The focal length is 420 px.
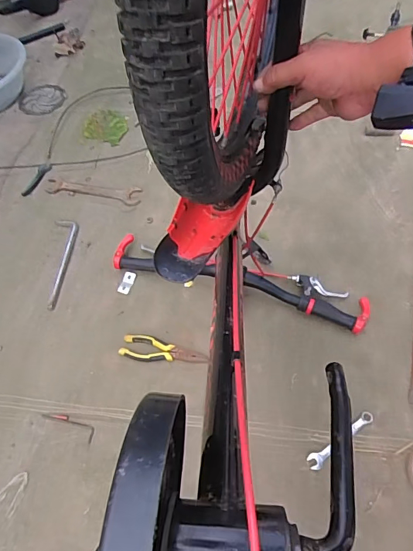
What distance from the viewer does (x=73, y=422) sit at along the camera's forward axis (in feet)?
2.578

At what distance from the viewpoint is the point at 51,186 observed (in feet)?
3.638

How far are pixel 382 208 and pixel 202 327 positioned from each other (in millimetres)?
513

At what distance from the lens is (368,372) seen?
0.803 m

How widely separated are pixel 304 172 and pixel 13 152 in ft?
2.711

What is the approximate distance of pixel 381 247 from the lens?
0.914 metres

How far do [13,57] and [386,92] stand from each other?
1429 millimetres

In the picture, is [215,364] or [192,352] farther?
[192,352]

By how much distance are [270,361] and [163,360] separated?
0.209m

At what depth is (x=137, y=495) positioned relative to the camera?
7.34 inches

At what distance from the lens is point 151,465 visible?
19.7cm

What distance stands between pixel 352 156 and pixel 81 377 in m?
0.845

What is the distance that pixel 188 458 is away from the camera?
75.4cm

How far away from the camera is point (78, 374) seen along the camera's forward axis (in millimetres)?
831

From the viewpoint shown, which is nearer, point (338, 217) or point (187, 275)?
point (187, 275)

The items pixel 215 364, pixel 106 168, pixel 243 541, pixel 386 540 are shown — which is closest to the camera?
pixel 243 541

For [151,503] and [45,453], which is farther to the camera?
[45,453]

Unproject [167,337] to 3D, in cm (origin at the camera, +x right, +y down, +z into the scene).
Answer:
(-8.0, 12.7, 86.1)

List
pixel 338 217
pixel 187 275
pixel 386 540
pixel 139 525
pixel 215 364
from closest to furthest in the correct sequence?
pixel 139 525 < pixel 215 364 < pixel 187 275 < pixel 386 540 < pixel 338 217

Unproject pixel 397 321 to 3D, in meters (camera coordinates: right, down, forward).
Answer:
(0.380, 0.091, 0.838)

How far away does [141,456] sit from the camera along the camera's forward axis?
0.200m

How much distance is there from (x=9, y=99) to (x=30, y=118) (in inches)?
3.77

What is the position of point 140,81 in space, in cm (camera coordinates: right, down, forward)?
(-4.2, -12.3, 26.3)
